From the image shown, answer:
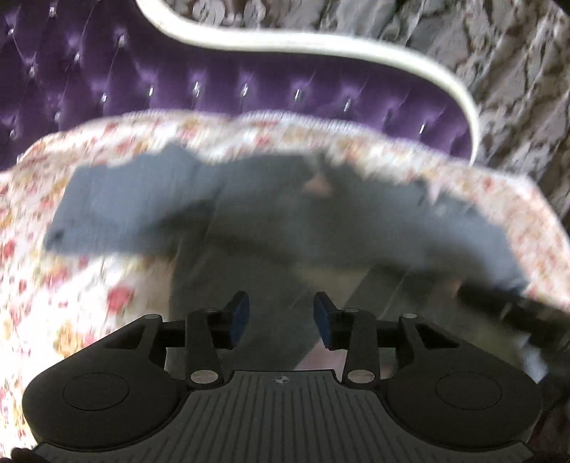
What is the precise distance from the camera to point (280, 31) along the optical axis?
1.240 ft

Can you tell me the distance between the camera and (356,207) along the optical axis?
0.883 ft

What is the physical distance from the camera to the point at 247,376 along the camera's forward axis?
2.42 inches

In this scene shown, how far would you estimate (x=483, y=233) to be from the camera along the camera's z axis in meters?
0.287

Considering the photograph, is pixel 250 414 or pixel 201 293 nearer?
pixel 250 414

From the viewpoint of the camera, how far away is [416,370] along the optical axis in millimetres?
58

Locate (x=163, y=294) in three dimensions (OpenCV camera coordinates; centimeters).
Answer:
(-8.5, 4.1, 17.5)

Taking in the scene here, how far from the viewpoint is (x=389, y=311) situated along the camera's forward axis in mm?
176

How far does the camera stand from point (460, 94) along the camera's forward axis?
431 mm

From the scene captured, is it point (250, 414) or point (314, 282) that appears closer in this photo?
point (250, 414)

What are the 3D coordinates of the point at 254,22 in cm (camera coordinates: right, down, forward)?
(-5.3, -41.3, 38.6)

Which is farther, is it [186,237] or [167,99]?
[167,99]

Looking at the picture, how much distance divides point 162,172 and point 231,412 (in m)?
0.237

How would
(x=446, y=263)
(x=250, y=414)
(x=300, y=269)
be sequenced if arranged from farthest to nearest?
1. (x=446, y=263)
2. (x=300, y=269)
3. (x=250, y=414)

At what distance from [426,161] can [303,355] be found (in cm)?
41.0

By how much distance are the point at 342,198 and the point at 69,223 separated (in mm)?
282

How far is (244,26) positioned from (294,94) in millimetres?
177

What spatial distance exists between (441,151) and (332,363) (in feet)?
1.804

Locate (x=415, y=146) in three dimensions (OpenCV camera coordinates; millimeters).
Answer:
(266, -182, 461)

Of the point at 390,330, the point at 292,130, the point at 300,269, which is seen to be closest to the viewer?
the point at 390,330

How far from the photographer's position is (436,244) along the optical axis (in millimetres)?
250

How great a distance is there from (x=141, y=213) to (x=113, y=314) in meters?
0.096

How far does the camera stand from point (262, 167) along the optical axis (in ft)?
0.962
